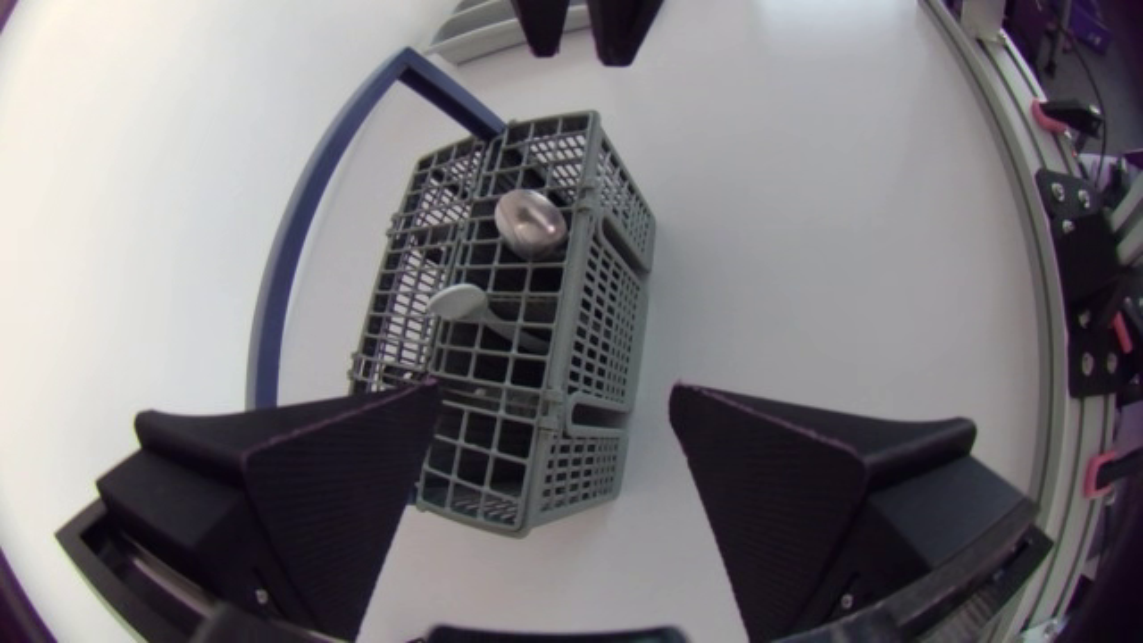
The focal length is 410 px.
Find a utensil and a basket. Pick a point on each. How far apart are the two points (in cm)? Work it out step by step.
Utensil: at (529, 220), depth ≈ 17.6 cm
Basket: at (529, 445), depth ≈ 16.7 cm
Gap across the image ≈ 9.8 cm
Depth gap = 17.6 − 16.7 = 0.9 cm
Straight-line distance = √(gap across the image² + depth gap²) = √(9.8² + 0.9²) = 9.8 cm
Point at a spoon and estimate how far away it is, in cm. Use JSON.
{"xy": [458, 302], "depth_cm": 18.6}
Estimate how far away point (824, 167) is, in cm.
24.7
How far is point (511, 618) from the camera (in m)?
0.240
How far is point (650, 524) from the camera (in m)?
0.228
